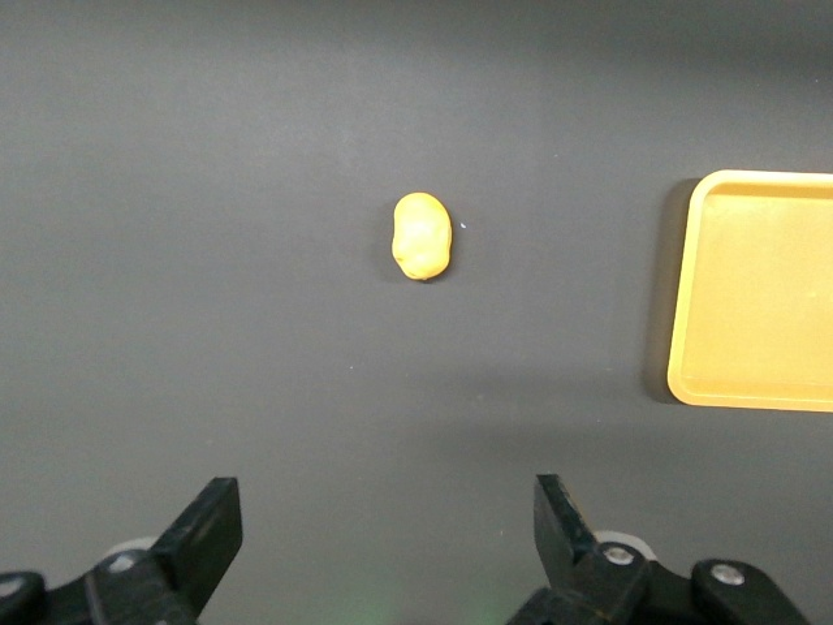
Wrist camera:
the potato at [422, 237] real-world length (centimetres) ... 9.4
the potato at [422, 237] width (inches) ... 2.6
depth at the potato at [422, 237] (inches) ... 21.1
